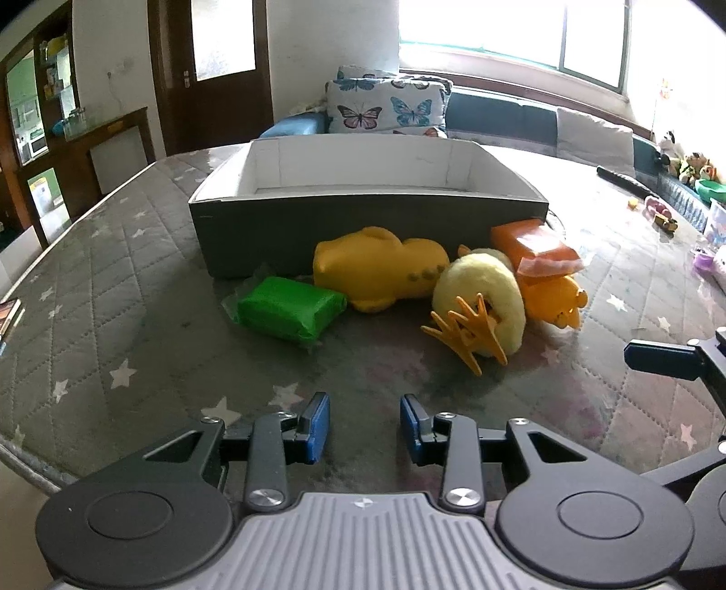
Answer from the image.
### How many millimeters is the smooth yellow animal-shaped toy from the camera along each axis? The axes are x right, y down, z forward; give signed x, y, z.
(10, -33, 211)

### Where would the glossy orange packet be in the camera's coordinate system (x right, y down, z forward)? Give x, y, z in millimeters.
(108, -43, 192)

